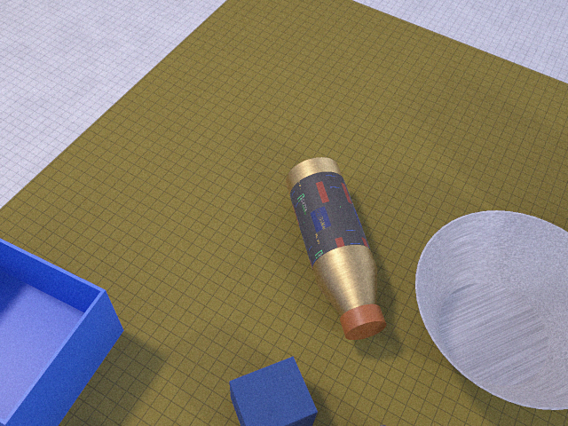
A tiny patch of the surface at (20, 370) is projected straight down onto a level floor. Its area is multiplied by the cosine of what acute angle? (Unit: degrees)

0

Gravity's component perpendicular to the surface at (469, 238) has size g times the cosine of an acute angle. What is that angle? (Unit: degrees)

61

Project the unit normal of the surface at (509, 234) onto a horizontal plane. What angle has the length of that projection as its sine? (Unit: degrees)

61

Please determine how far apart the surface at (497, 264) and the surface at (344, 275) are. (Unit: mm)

129

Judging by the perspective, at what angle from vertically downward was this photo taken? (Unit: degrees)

35

